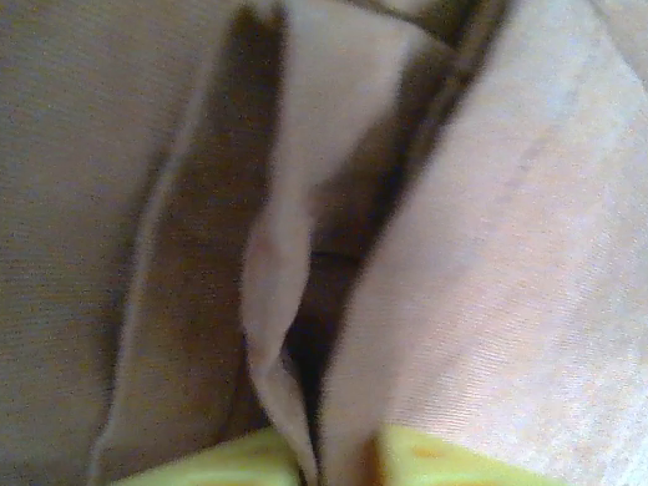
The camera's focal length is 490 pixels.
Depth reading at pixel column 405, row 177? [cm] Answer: ~9.8 cm
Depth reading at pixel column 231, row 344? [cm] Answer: ~9.6 cm
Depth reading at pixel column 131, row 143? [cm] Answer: ~8.1 cm
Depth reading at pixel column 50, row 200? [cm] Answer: ~7.8 cm
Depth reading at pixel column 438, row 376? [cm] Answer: ~11.2 cm
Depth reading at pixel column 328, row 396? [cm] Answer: ~8.4 cm
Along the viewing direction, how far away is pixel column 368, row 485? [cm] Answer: ~8.5 cm
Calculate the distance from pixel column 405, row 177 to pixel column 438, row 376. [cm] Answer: ~4.7 cm
